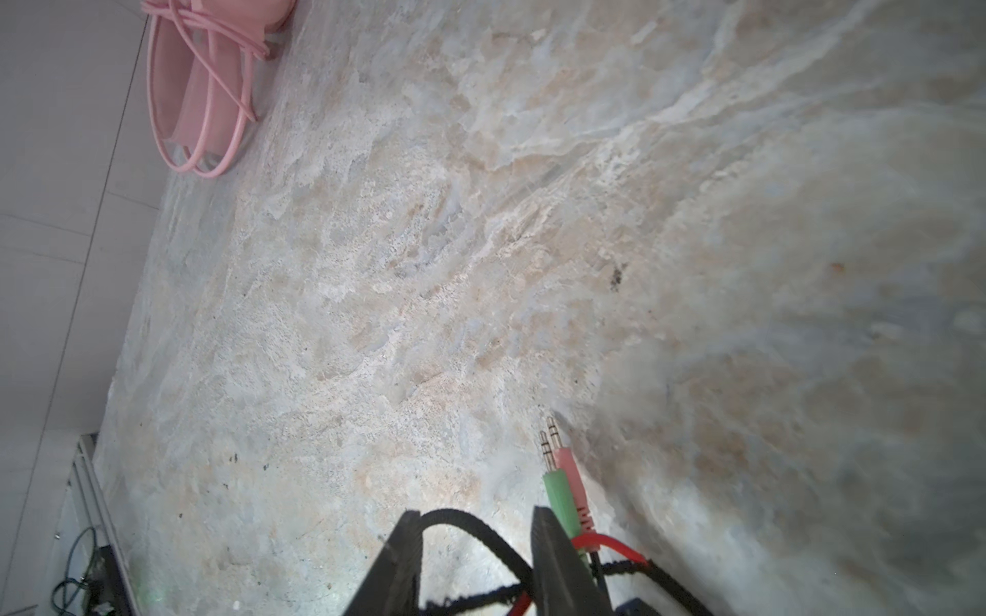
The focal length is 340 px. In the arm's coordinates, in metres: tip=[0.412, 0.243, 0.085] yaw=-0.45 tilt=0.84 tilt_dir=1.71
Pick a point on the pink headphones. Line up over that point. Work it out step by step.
Pink headphones: pixel (186, 107)
Where the gripper would land: (552, 484)
Offset right in the picture ≈ -0.290 m
Offset up in the picture ≈ 0.271 m
Picture right, in the arm's axes = (cos(yaw), sin(yaw)) = (cos(-0.45), sin(-0.45)) = (0.900, -0.435)
Picture up, in the arm's axes = (-sin(yaw), cos(yaw)) = (0.435, 0.900)
Move = offset right × picture right + offset up × picture up = -0.290 × (0.900, -0.435) + 0.271 × (0.435, 0.900) = (-0.143, 0.370) m
New position = tip + move = (0.412, 0.243) + (-0.143, 0.370) = (0.269, 0.613) m
Length of the move = √((-0.143)² + 0.370²) = 0.397 m
Lined up before the move (within 0.02 m)? 0.397 ≥ 0.02, so no
